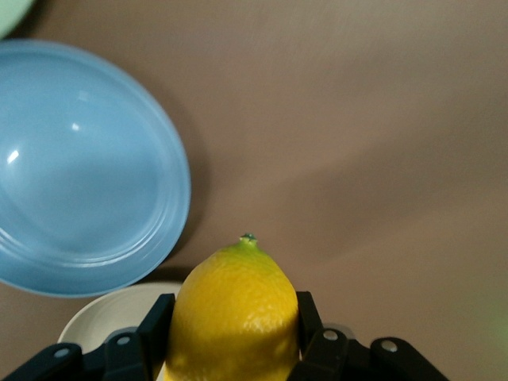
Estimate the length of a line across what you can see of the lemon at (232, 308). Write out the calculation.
Physical size ~ 5.4 cm
Edge pixels: (174, 308), (298, 308)
Apparent size = 298 - 174 = 124 px
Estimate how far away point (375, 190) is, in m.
0.28
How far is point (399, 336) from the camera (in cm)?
33.4
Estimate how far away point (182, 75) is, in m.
0.24
